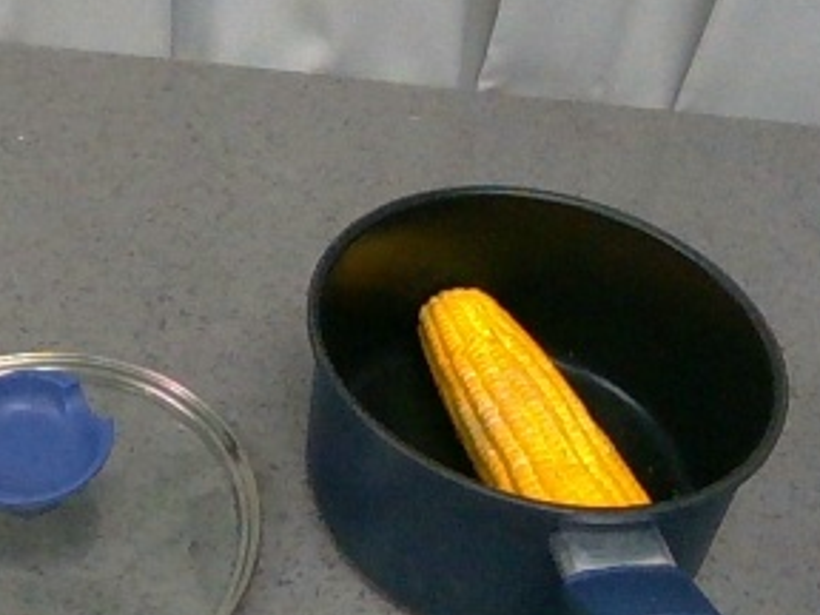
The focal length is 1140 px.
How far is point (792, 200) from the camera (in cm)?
64.7
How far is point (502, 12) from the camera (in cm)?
68.9
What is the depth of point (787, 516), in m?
0.454
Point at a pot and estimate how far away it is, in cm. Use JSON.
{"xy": [673, 360], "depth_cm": 45.5}
